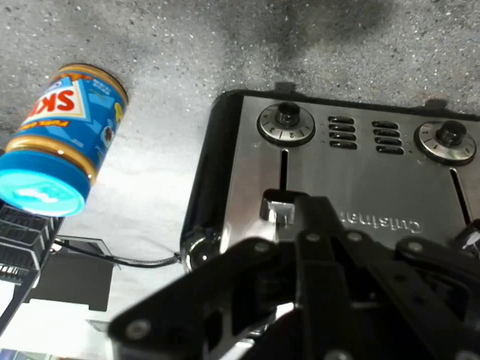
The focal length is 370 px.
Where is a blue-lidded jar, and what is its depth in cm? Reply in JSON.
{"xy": [47, 168], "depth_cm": 28.5}
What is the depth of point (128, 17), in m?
0.311
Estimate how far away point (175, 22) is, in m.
0.310
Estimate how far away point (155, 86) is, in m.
0.367
